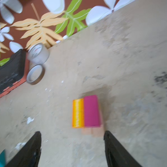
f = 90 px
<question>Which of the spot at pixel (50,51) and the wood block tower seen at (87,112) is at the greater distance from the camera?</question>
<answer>the spot at pixel (50,51)</answer>
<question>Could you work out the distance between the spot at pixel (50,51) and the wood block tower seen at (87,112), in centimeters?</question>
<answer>36 centimeters</answer>
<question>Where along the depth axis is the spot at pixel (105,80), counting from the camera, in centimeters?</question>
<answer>27 centimeters</answer>
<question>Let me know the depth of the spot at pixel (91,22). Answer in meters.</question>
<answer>0.44 meters</answer>
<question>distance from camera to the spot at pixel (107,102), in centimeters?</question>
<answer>24 centimeters</answer>
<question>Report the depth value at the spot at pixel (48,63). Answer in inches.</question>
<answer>16 inches</answer>
